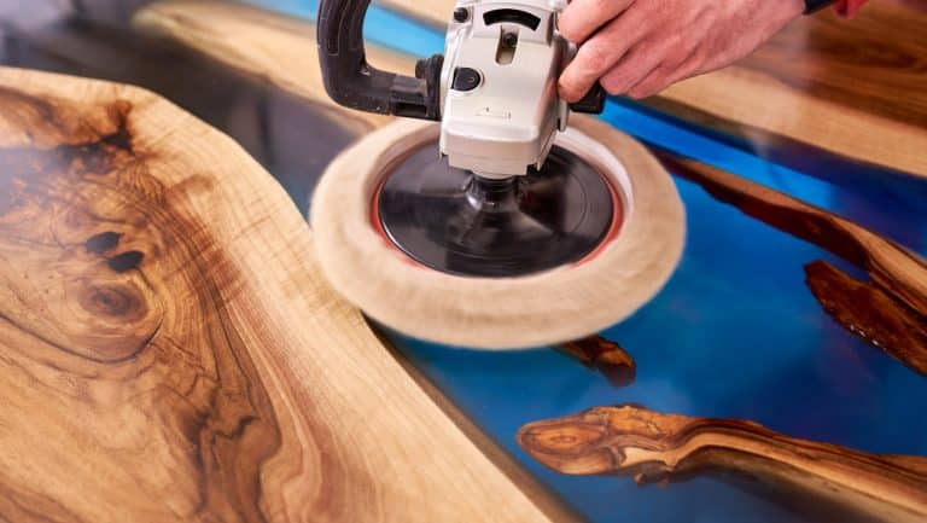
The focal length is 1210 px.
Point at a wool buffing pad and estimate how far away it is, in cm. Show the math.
Location: (500, 297)
Opposite edges: (319, 250), (681, 250)
Size in pixels = 681 − 319 = 362 px
Real size ≈ 20.5 cm
Distance from the camera = focal length × real size ÷ size in pixels = 1210 × 20.5 ÷ 362 = 68.5 cm
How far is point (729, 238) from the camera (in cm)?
70.2
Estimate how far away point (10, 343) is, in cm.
65.3
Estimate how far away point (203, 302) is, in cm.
67.1
